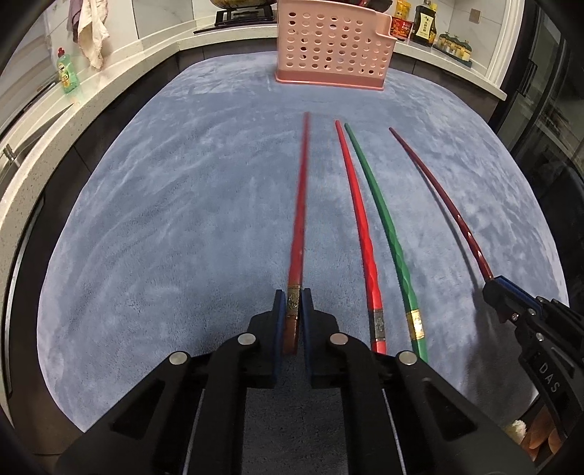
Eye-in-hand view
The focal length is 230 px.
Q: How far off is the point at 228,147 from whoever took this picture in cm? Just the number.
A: 19.6
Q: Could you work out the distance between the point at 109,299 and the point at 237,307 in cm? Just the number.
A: 10.2
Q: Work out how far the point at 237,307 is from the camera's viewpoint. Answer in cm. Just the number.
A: 12.5
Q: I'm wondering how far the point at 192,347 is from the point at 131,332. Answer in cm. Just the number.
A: 4.7
